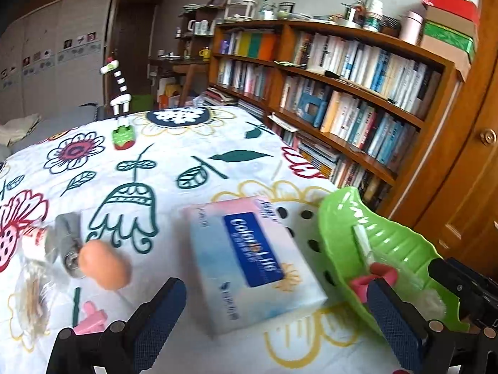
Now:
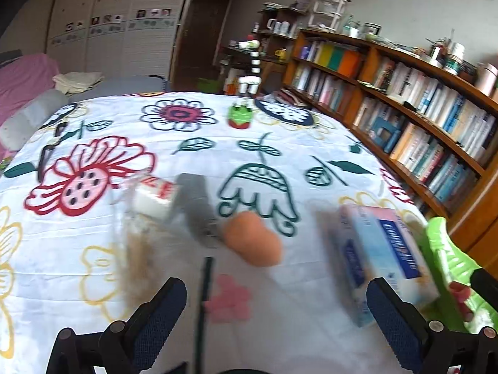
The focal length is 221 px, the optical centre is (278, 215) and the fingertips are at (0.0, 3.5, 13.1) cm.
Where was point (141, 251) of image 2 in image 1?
[31, 292]
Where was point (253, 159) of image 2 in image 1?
[126, 179]
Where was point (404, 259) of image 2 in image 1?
[255, 260]
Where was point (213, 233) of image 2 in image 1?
[76, 266]
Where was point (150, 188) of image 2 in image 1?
[30, 237]
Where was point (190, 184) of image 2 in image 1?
[61, 224]
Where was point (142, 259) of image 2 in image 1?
[33, 299]
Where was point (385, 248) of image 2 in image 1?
[223, 252]
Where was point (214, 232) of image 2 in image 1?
[76, 265]
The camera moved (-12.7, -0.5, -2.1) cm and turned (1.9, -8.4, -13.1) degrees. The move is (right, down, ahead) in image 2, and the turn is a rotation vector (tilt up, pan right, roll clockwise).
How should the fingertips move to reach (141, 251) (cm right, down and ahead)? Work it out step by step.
Same point in image 1: (31, 292)
Lens distortion: too large to triangulate
Depth: about 16.9 cm
Right of the camera: about -12.3 cm
Down from the camera: about 3.2 cm
From the fingertips = (right, down, depth) - fingertips = (-12.3, 3.2, 16.9) - (0.0, 3.5, 13.1) = (-12.3, -0.3, 3.8) cm
Would the fingertips close on that exact spot? no
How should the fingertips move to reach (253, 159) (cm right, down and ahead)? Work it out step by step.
Same point in image 1: (126, 179)
Lens distortion: too large to triangulate
Depth: about 31.2 cm
Right of the camera: about -3.6 cm
Down from the camera: about -8.1 cm
From the fingertips = (right, down, depth) - fingertips = (-3.6, -8.1, 31.2) - (0.0, 3.5, 13.1) = (-3.6, -11.6, 18.1) cm
Would the fingertips close on that exact spot? no
